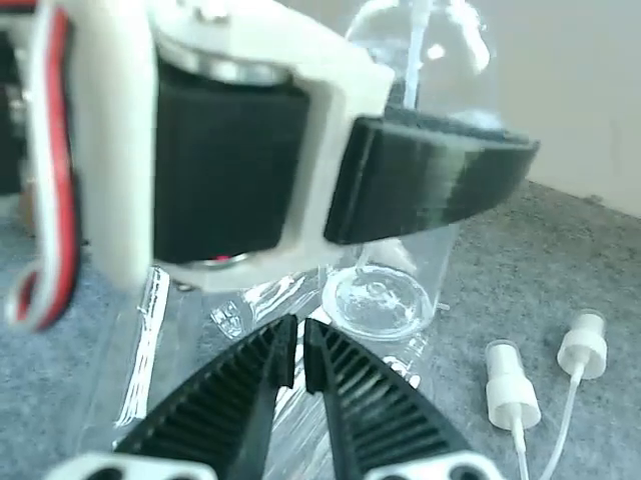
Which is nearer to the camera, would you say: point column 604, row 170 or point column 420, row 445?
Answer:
Point column 420, row 445.
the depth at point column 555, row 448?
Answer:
It's about 21.2 centimeters away.
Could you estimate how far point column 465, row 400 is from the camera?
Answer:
Approximately 22.8 centimeters.
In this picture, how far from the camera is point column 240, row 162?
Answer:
The camera is 6.7 centimeters from point column 240, row 162.
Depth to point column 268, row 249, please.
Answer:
Roughly 8.0 centimeters from the viewpoint.
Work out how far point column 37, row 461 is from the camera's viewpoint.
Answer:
Looks like 18.0 centimeters.
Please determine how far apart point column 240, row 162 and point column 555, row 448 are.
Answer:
It comes to 21.7 centimeters.
